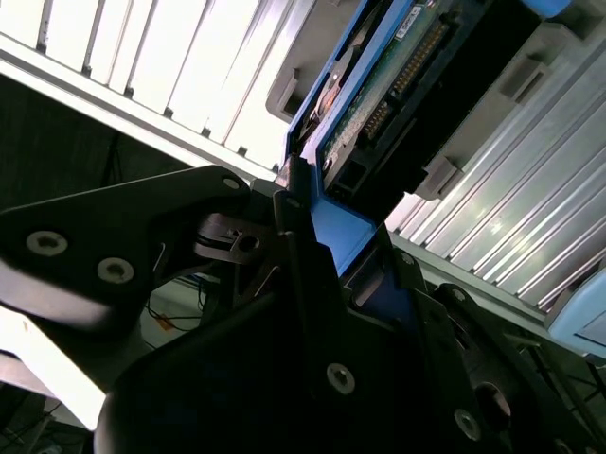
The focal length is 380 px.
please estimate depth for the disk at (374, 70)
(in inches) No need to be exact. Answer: ~5in
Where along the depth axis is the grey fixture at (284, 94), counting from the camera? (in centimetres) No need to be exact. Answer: ~32cm
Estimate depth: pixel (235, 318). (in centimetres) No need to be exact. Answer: ~7cm
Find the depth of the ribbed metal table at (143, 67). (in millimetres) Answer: ~342mm
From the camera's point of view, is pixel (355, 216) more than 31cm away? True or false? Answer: False
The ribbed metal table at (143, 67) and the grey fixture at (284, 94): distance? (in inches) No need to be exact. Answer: ~5in
